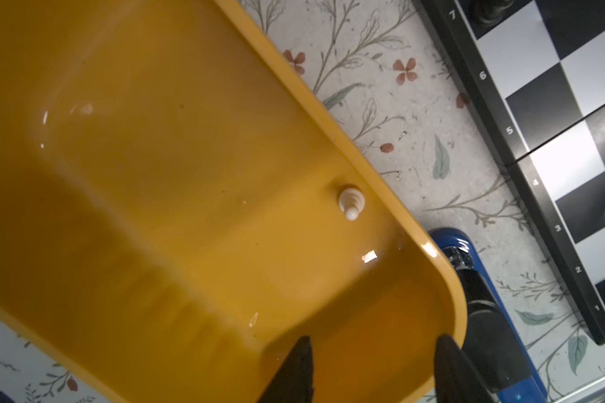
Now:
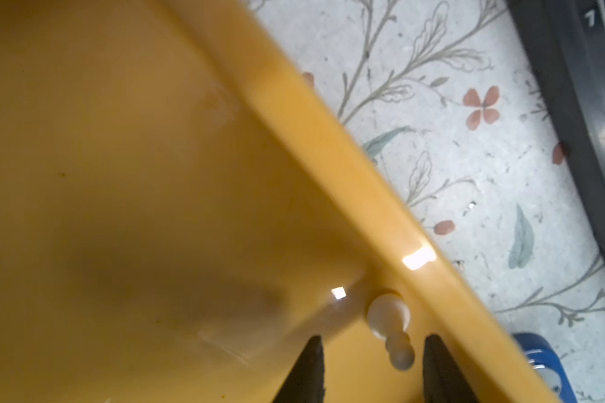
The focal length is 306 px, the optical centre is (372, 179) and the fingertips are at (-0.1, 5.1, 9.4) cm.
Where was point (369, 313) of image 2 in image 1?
[338, 194]
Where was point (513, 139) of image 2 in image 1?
[427, 91]
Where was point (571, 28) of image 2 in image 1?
[442, 21]
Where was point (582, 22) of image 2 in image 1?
[447, 17]
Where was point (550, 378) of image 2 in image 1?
[464, 257]
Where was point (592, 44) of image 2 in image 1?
[455, 29]
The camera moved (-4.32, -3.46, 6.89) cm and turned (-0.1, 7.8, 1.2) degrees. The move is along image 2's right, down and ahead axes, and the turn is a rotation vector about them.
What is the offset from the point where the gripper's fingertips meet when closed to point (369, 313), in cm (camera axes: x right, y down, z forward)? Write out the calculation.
Match in image 1: (338, 194)
Lens distortion: small
With the camera's turn undone = (338, 194) rotated by (0.1, -7.8, -1.2) degrees = (295, 195)
Shift in y = 195 − 313 = -118 px
Pixels from centre = 195 − 179 = 16 px
Depth = (focal length × move down − pixels from centre × move ahead) / shift = (306 × (-3.46) − 16 × 6.89) / (-118) = (-1058.76 − 110.24) / (-118) = -1169 / (-118) = 9.9 cm
Right of the camera ≈ -0.1 cm
Down from the camera ≈ 4.1 cm
From the fingertips = (right, down, depth) − fingertips = (-0.1, 4.1, 9.9) − (-0.1, 5.1, 9.4) = (0.0, -1.0, 0.5) cm
Between the fingers? maybe
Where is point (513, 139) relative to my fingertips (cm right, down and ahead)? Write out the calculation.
Match in image 1: (427, 91)
Lens distortion: small
With the camera's turn undone = (427, 91) rotated by (0.1, -7.8, -1.2) degrees = (383, 91)
Shift in x = 383 − 513 = -130 px
Pixels from centre = 383 − 372 = 11 px
Depth = (focal length × move right − pixels from centre × move ahead) / shift = (306 × (-4.32) − 11 × 6.89) / (-130) = (-1321.92 − 75.79) / (-130) = -1397.71 / (-130) = 10.8 cm
Right of the camera = (x − centre x) × depth / focal length = (513 − 372) × 10.8 / 306 = 5.0 cm
Down from the camera = (y − centre y) × depth / focal length = (139 − 179) × 10.8 / 306 = -1.4 cm
From the fingertips = (right, down, depth) − fingertips = (5.0, -1.4, 10.8) − (-0.1, 5.1, 9.4) = (5.1, -6.5, 1.4) cm
Between the fingers? no
